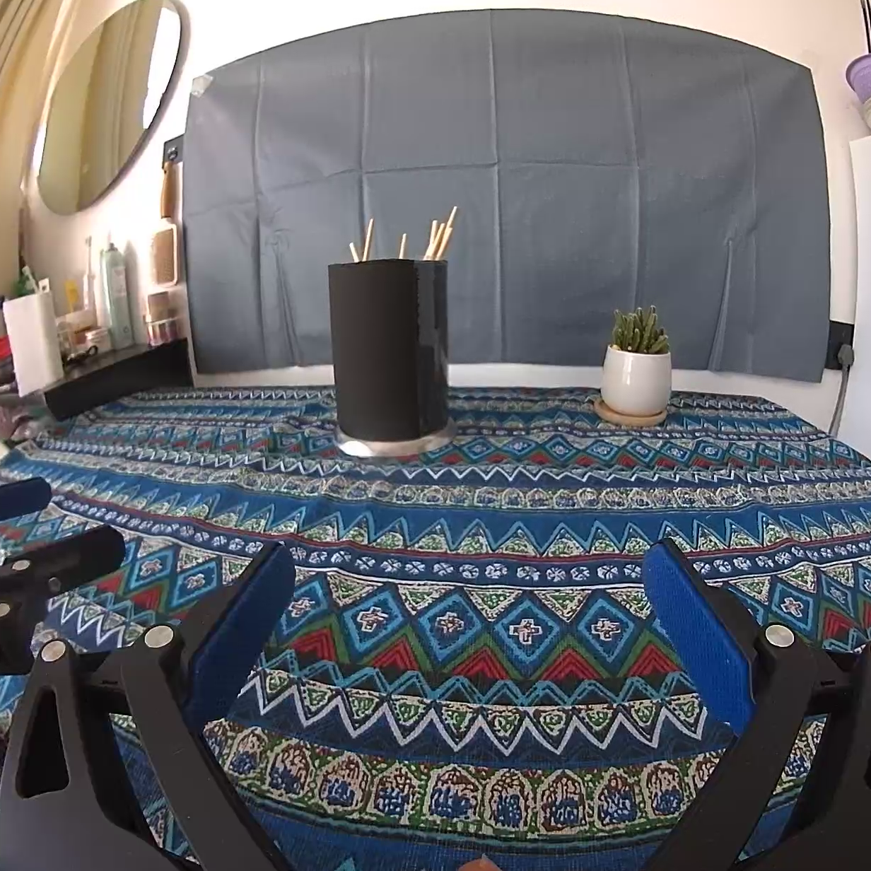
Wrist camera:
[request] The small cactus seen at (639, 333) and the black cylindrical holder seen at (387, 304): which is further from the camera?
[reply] small cactus
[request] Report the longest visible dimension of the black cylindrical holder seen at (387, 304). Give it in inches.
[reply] 6.3
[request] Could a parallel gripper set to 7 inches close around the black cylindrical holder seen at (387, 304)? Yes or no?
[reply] Yes.
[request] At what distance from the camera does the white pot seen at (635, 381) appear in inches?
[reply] 16.4
